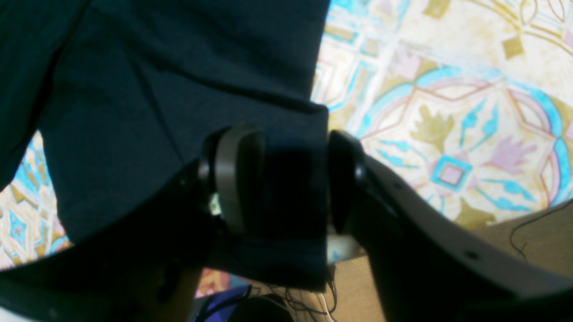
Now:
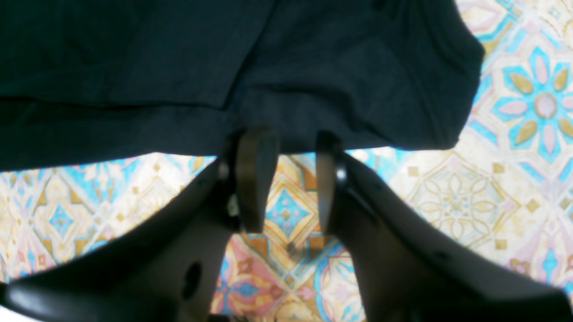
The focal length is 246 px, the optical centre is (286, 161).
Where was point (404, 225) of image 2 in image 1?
on the gripper
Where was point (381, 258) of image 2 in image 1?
on the gripper
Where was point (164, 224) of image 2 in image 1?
on the gripper
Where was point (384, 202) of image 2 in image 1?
on the gripper
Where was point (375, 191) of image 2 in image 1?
on the gripper
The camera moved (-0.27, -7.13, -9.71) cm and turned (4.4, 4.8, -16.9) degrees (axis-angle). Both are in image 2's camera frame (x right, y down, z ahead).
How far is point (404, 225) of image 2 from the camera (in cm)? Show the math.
Match in image 1: it moves with the camera, so can't triangulate
Depth ~ 6.4 cm
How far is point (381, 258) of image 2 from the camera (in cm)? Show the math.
Match in image 1: it moves with the camera, so can't triangulate
Depth ~ 7.1 cm
